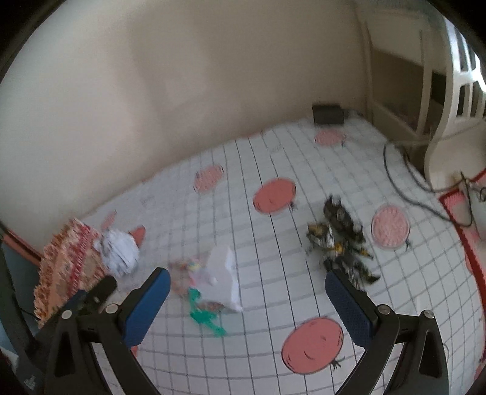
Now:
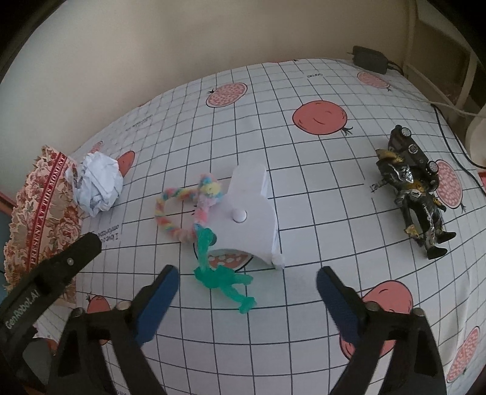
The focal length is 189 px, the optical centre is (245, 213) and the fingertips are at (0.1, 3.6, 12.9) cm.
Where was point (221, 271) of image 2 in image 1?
[204, 312]
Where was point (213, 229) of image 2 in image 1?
[198, 289]
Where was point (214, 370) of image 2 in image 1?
[204, 375]
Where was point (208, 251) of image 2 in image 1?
[196, 301]
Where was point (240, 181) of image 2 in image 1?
[214, 259]
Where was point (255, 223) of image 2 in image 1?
[221, 285]
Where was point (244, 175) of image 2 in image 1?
[216, 254]
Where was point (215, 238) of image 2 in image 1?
[200, 294]
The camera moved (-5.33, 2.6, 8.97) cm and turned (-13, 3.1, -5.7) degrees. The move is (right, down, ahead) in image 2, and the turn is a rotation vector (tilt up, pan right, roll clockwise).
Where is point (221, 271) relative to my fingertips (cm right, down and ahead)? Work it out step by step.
Same point in image 1: (204, 312)
Lens distortion: too large to triangulate
Depth by eye ≈ 13.2 cm
Right of the camera ≈ -1.8 cm
Down from the camera ≈ 4.2 cm
From the fingertips = (right, down, depth) - fingertips = (-1.8, 4.2, 13.2) - (0.1, 3.6, 12.9) = (-1.9, 0.6, 0.3) cm
Would closing now pinch that exact spot? yes
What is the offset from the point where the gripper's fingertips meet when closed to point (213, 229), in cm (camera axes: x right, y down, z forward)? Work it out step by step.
Same point in image 1: (198, 289)
Lens distortion: too large to triangulate
Depth by eye ≈ 13.7 cm
Right of the camera = (x - centre x) × depth / focal length = (213 - 245) × 13.7 / 189 = -2.3 cm
Down from the camera = (y - centre y) × depth / focal length = (229 - 213) × 13.7 / 189 = 1.2 cm
From the fingertips = (right, down, depth) - fingertips = (-2.3, 1.2, 13.7) - (0.1, 3.6, 12.9) = (-2.4, -2.4, 0.8) cm
Would closing now pinch that exact spot? no
